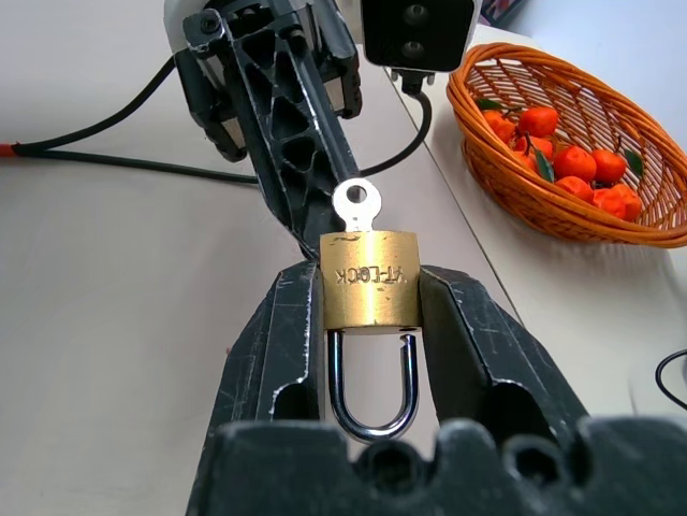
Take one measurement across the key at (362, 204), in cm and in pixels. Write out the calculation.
Real size ≈ 1.2 cm
Endpoints: (333, 204), (381, 204)
Size in the image = 381 - 333 = 48 px
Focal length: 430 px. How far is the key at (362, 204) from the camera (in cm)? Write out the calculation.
Distance = focal length · real size / size in the image = 430 · 1.2 / 48 = 10.8 cm
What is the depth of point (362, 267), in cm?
9.5
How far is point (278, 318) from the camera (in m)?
0.072
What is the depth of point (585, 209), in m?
0.320
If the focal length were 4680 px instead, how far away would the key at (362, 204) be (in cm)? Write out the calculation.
Distance = focal length · real size / size in the image = 4680 · 1.2 / 48 = 117.0 cm
